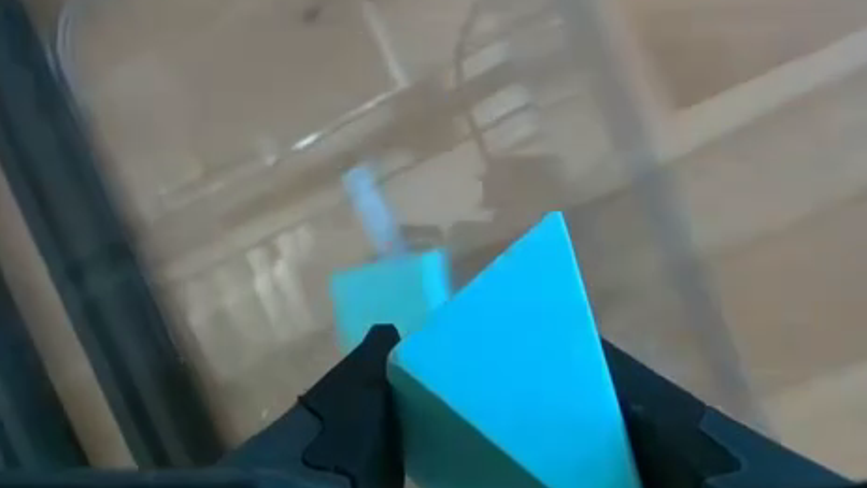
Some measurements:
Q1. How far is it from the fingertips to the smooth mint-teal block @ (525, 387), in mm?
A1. 34

